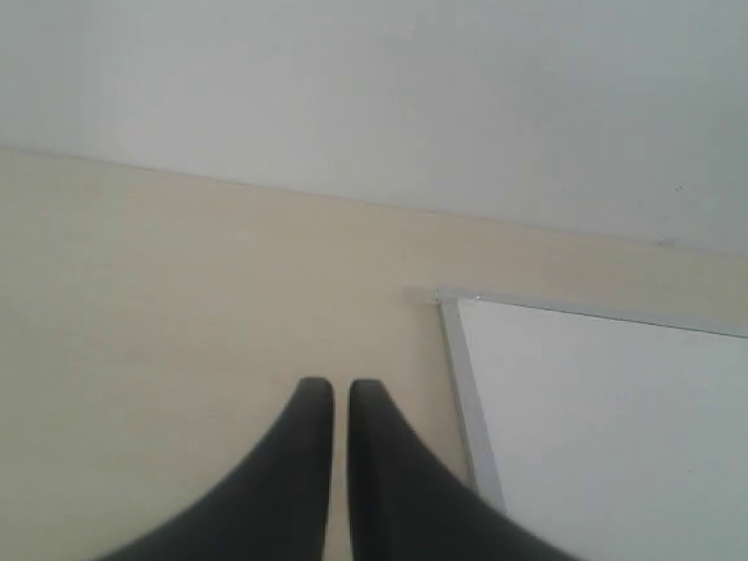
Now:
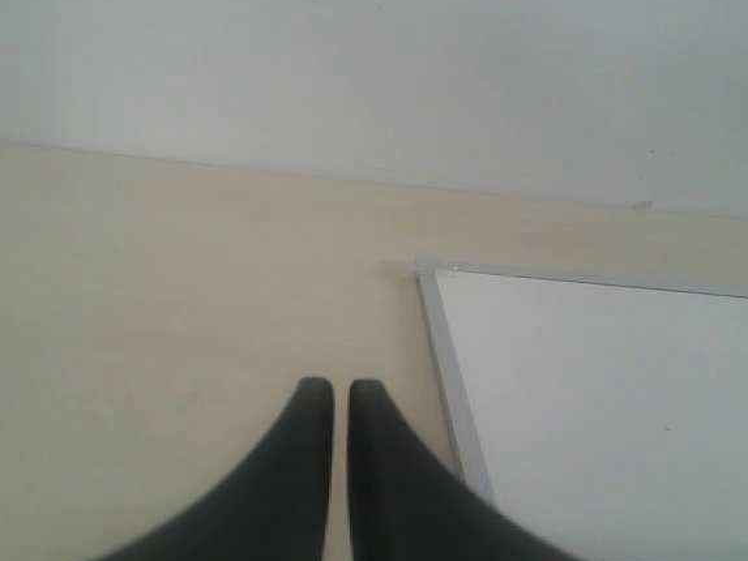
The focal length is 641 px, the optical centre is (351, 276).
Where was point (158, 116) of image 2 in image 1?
[191, 136]
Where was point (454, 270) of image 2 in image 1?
[476, 299]
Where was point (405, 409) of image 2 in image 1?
[423, 435]
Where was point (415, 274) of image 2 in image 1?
[437, 301]
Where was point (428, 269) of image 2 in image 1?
[451, 297]
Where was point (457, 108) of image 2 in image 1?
[484, 140]
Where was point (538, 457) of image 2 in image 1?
[556, 490]
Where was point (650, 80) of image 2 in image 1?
[678, 119]
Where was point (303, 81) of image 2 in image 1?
[334, 107]
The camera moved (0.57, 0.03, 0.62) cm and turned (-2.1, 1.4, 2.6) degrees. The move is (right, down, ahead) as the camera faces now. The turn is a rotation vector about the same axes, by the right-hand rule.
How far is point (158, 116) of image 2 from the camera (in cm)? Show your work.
In image 1: (191, 136)
Lens distortion: small
Corrected for the turn = (191, 136) rotated by (2.1, -1.4, -2.6) degrees = (166, 118)
Shift in x = 166 - 158 = 8 px, too small to triangulate
Depth by eye ≈ 64.4 cm
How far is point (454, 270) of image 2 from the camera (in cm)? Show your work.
In image 1: (476, 299)
Lens distortion: small
Corrected for the turn = (476, 299) rotated by (2.1, -1.4, -2.6) degrees = (460, 270)
Shift in x = 460 - 454 = 6 px, too small to triangulate
Depth by eye ≈ 54.9 cm
